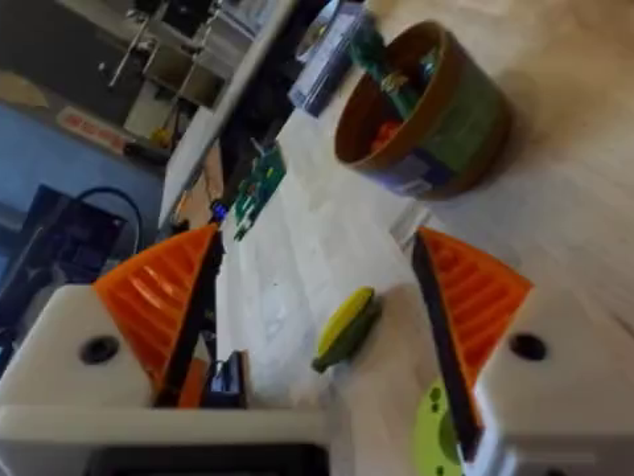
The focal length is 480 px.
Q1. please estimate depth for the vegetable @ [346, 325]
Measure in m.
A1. 0.45

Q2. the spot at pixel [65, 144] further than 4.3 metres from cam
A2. no

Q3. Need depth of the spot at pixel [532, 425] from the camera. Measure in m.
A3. 0.14

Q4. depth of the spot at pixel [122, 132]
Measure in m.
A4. 3.19

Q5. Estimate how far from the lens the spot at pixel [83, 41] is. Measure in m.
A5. 2.99

